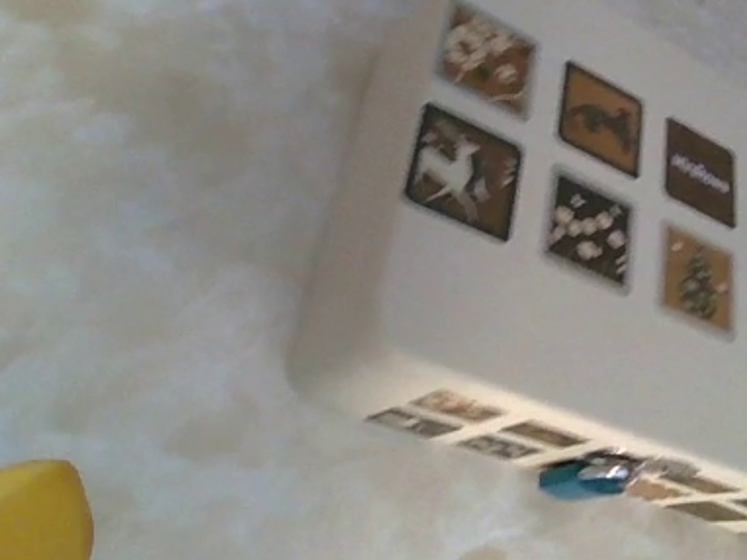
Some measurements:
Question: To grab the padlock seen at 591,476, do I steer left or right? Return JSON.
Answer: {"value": "right"}

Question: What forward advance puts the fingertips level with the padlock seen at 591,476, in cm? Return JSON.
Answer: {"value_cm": 14.7}

